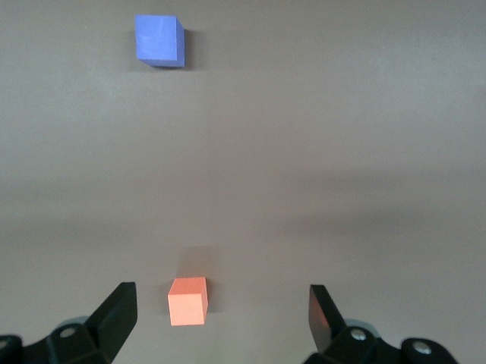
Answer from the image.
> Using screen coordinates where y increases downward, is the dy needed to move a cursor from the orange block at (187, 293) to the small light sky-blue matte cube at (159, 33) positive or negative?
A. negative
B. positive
A. negative
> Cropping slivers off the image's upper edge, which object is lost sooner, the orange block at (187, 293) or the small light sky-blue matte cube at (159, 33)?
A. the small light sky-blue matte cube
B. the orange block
A. the small light sky-blue matte cube
